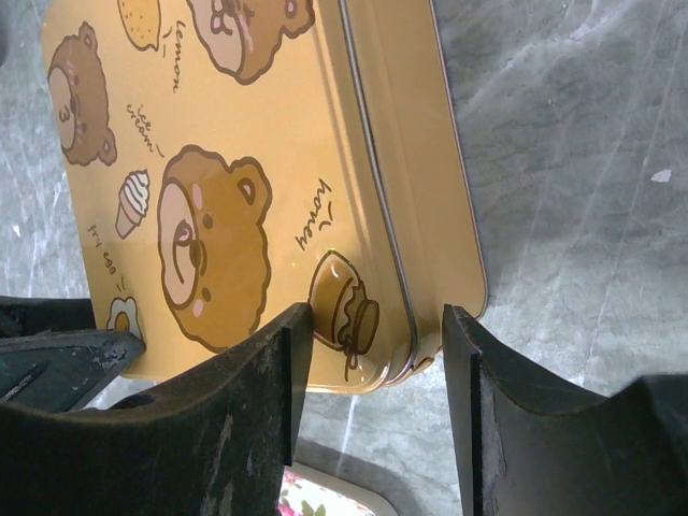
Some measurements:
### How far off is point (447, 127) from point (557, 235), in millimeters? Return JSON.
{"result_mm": 58}

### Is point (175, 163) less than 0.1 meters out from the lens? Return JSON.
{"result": false}

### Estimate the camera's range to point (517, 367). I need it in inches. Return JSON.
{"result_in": 3.5}

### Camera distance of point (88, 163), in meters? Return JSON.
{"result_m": 0.232}

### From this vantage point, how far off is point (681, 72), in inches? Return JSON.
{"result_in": 5.2}

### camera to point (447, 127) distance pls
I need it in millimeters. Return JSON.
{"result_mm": 172}

